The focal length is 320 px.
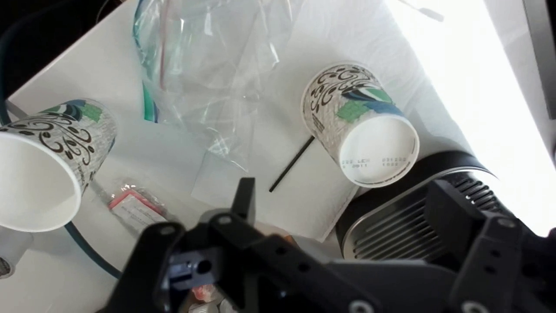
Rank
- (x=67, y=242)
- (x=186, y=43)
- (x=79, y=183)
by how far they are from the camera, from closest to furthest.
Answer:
(x=79, y=183)
(x=186, y=43)
(x=67, y=242)

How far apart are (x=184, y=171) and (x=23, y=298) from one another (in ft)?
1.12

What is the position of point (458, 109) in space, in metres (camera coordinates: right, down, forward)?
(0.191, -0.052, 0.342)

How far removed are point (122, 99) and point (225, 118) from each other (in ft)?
0.34

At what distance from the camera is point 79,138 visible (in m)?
0.27

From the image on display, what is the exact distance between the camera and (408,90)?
33.0cm

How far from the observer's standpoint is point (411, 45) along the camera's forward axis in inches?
12.14

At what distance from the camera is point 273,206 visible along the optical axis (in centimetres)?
39.7

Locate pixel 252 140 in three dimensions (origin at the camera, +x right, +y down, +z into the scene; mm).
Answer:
(-31, -20, 351)

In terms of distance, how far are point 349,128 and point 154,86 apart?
202mm

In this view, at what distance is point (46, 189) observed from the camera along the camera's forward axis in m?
0.28

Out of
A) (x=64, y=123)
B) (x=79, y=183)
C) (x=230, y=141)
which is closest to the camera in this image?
(x=79, y=183)

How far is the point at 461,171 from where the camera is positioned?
33.7 centimetres

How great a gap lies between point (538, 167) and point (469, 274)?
1.295 ft

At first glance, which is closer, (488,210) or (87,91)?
(87,91)

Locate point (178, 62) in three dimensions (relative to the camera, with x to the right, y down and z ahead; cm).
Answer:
(-9.8, -9.2, 30.7)

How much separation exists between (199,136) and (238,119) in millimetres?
47

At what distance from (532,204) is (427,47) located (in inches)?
10.33

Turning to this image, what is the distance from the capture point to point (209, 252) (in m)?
0.11

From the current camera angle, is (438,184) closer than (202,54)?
Yes

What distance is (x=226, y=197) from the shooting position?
38.7 centimetres

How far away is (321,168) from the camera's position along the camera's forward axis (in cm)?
37.3

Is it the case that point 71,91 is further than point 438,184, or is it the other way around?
point 71,91
